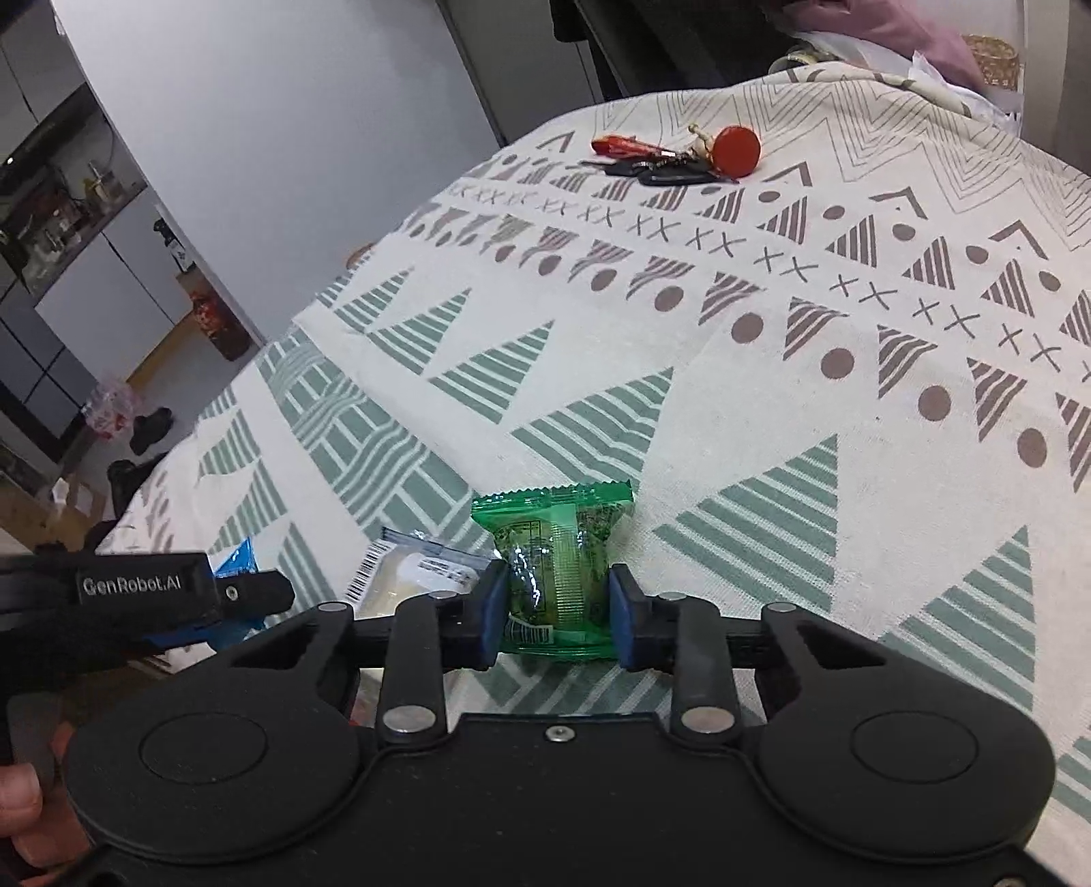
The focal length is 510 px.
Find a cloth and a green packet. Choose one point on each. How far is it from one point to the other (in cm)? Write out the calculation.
Cloth: at (785, 355), depth ≈ 20.5 cm
Green packet: at (556, 553), depth ≈ 13.5 cm
Gap across the image ≈ 12.1 cm
Depth gap = 20.5 - 13.5 = 7.0 cm
Straight-line distance = √(gap across the image² + depth gap²) = √(12.1² + 7.0²) = 14.0 cm
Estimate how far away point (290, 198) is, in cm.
106.7
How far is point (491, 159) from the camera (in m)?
0.471
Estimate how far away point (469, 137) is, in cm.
132.7
